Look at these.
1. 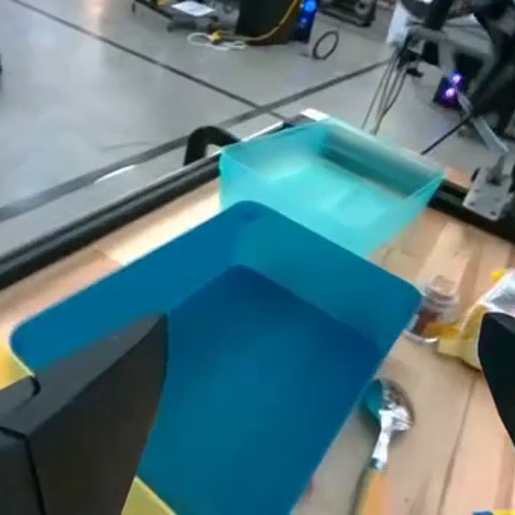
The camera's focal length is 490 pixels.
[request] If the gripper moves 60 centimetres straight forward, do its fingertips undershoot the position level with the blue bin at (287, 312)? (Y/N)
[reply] N
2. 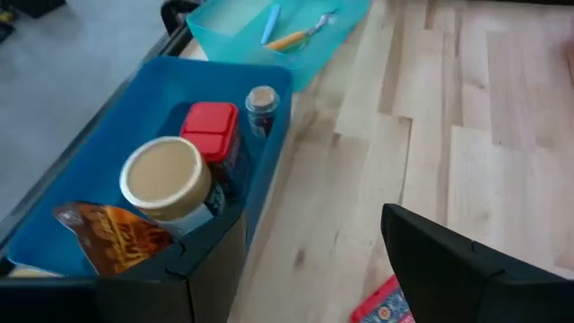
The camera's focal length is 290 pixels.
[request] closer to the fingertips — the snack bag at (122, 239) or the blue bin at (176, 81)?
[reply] The snack bag
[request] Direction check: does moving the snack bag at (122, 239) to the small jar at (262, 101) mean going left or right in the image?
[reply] Right
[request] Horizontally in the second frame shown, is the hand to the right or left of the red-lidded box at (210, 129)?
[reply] Right
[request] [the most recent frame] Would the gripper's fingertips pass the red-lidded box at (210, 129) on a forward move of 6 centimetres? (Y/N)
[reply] N
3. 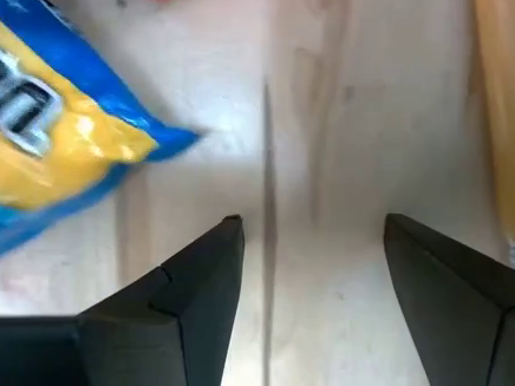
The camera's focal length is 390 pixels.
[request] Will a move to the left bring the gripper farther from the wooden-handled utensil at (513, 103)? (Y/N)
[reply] Y
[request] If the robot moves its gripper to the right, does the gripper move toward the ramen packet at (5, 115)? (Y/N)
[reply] N
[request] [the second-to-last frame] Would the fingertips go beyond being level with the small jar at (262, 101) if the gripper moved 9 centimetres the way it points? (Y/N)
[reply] N
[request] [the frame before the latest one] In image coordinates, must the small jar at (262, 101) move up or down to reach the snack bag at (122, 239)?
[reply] Down
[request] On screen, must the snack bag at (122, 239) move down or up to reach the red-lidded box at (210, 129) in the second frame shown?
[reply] Up
